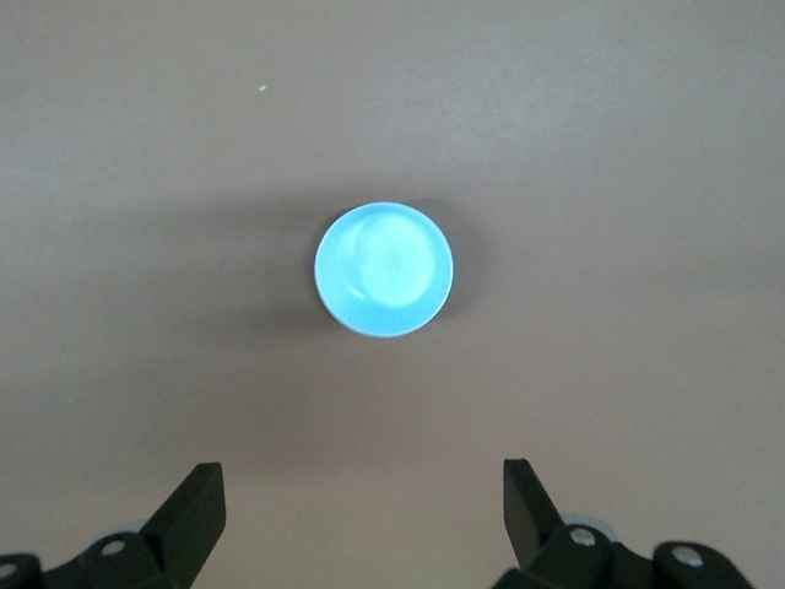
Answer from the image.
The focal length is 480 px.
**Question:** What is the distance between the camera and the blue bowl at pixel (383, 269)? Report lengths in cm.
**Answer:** 45.9 cm from the camera.

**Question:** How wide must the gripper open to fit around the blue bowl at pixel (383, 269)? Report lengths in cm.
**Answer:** That'd be about 12.5 cm.

